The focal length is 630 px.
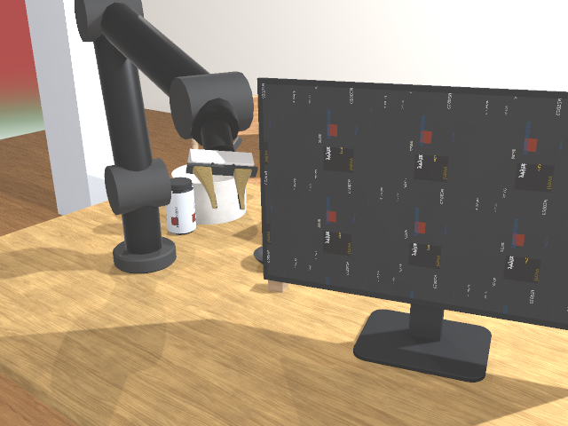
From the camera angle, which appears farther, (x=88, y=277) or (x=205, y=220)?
(x=205, y=220)

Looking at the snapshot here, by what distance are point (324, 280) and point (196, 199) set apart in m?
0.600

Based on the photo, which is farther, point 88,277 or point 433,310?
point 88,277

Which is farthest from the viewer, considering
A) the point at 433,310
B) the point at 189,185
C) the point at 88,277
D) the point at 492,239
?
the point at 189,185

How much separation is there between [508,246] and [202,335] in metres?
0.554

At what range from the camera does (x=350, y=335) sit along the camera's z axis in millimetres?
1136

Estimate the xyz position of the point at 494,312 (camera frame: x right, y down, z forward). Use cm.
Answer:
(34.6, 16.4, 103.1)

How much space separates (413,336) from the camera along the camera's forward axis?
3.648ft

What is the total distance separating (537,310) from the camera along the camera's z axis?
1.002 m

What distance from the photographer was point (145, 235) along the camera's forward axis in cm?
138.5

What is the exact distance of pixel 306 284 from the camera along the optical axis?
1147mm

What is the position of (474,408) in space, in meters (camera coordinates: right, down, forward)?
(0.286, 0.294, 0.943)

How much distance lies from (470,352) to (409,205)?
0.906 ft

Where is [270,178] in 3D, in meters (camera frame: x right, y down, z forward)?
(-0.024, -0.060, 1.099)

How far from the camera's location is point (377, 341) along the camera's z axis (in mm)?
1100

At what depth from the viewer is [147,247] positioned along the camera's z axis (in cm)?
139.5

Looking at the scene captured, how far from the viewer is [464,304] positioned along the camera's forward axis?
104.5cm

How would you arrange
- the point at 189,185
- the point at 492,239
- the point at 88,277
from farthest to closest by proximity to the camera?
1. the point at 189,185
2. the point at 88,277
3. the point at 492,239

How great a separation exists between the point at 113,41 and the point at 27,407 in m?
1.439

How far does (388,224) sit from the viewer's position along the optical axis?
104.7 cm

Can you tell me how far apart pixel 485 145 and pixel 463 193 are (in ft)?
0.269

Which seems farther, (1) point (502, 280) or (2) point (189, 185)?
(2) point (189, 185)

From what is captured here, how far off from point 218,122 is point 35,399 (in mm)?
1572
